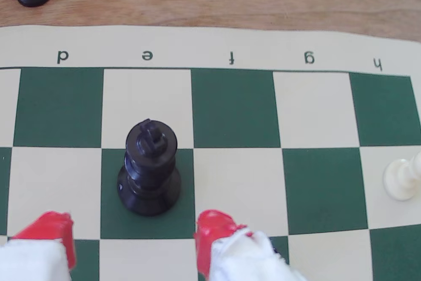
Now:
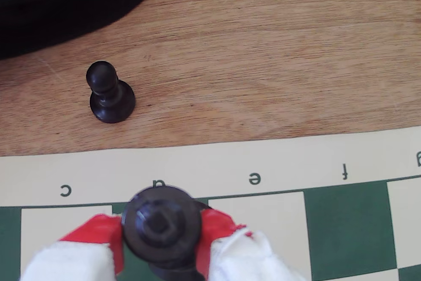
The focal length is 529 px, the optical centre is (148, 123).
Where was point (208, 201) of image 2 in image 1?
[104, 70]
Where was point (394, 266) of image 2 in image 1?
[278, 145]
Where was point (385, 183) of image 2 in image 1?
[271, 72]
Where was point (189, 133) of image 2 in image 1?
[95, 17]
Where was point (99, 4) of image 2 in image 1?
out of view
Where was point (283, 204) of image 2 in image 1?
[171, 79]
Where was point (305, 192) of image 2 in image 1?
[192, 70]
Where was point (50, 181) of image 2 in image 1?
out of view
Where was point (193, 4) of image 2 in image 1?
out of view
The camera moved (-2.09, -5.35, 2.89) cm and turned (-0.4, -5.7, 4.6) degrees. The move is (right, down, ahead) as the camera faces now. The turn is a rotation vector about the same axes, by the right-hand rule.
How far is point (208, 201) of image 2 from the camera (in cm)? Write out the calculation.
Same point in image 1: (104, 70)
Lens distortion: small
With the camera's turn undone = (104, 70) rotated by (0.4, 5.7, -4.6) degrees = (152, 68)
Parallax in y = 68 - 201 = -133 px
Pixels from centre = 68 - 123 = -55 px
Depth = (focal length * move down - pixels from centre * move ahead) / parallax = (529 * (-5.35) - (-55) * 2.89) / (-133) = (-2830.15 - (-158.95)) / (-133) = -2671.2 / (-133) = 20.1 cm
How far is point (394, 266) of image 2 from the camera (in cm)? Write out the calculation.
Same point in image 1: (278, 145)
Lens distortion: too large to triangulate
Depth by eye ~ 17.9 cm
